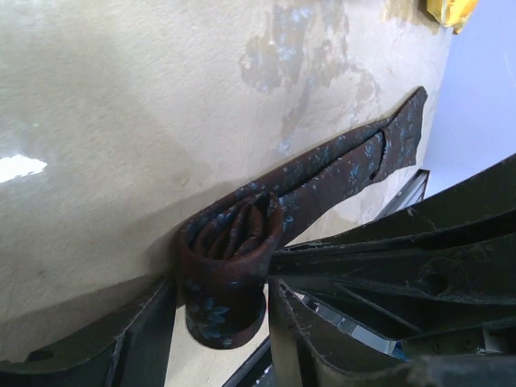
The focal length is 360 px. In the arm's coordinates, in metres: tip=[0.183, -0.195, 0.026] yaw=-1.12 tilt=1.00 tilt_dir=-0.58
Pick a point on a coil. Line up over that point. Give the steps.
Coil: at (227, 250)
Where the gripper would land: (221, 283)
Gap right in the image ≈ 0.003 m
Gap up in the image ≈ 0.014 m
Image right, in the arm's axes = (cos(yaw), sin(yaw)) = (cos(-1.12), sin(-1.12)) = (0.436, -0.900)
Image up, in the arm's axes = (-sin(yaw), cos(yaw)) = (0.900, 0.436)
Move = gap right · image right + gap up · image up = 0.003 · (0.436, -0.900) + 0.014 · (0.900, 0.436) = (0.014, 0.003) m
Target = tip + move = (0.183, -0.195) + (0.014, 0.003) = (0.197, -0.192) m
Length of the move = √(0.014² + 0.003²) = 0.014 m
Lined up before moving (within 0.02 m)? 0.014 < 0.02, so yes
